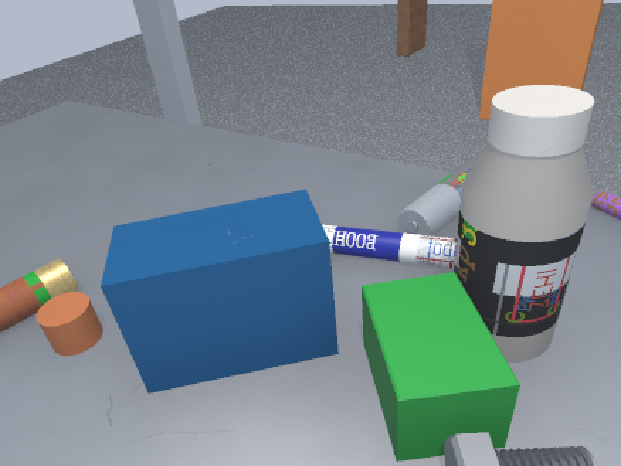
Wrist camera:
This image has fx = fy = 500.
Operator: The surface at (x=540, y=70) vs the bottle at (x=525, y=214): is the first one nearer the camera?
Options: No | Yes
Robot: No
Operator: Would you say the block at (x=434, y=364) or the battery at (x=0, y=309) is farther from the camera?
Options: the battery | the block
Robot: the battery
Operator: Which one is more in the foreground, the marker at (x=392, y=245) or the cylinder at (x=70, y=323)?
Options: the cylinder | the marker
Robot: the cylinder
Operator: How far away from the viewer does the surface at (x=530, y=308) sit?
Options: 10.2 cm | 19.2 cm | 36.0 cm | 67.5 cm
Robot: 19.2 cm
